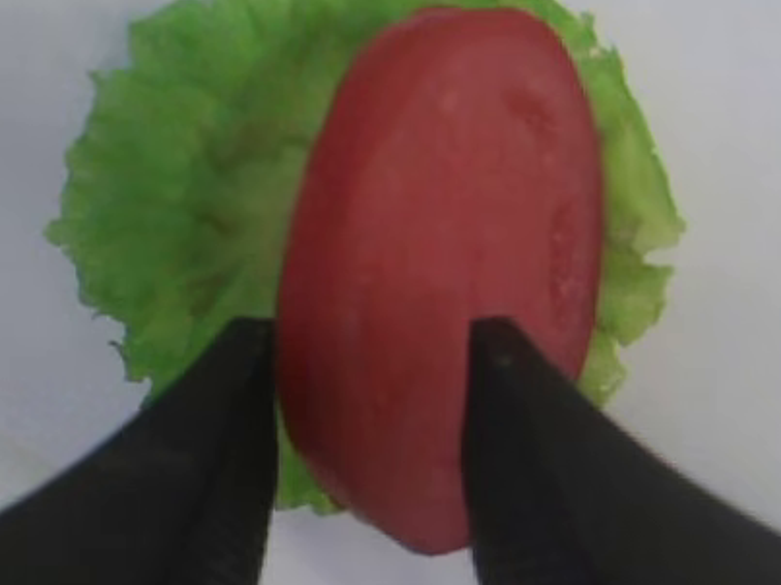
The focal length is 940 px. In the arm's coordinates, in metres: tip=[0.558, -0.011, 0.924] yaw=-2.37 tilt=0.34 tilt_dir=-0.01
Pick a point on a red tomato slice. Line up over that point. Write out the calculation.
Red tomato slice: at (446, 262)
Where the gripper would land: (370, 388)
Offset right in the picture ~ 0.010 m
Offset up in the picture ~ 0.019 m
Picture right, in the arm's axes = (cos(yaw), sin(yaw)) = (cos(-2.37), sin(-2.37)) = (-0.717, -0.697)
Picture up, in the arm's axes = (-sin(yaw), cos(yaw)) = (0.697, -0.717)
Move = offset right * picture right + offset up * picture up = 0.010 * (-0.717, -0.697) + 0.019 * (0.697, -0.717) = (0.006, -0.021) m
New position = tip + move = (0.558, -0.011) + (0.006, -0.021) = (0.564, -0.032) m
Length of the move = sqrt(0.006**2 + (-0.021)**2) = 0.022 m
Lined up before moving (within 0.02 m)? 0.022 >= 0.02, so no
